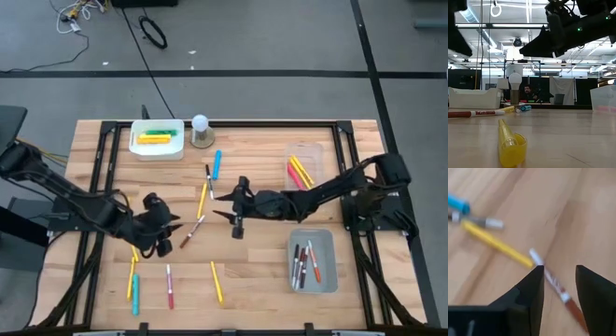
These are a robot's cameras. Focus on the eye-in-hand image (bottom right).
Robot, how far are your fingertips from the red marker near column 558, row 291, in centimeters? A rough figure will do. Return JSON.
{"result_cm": 13}
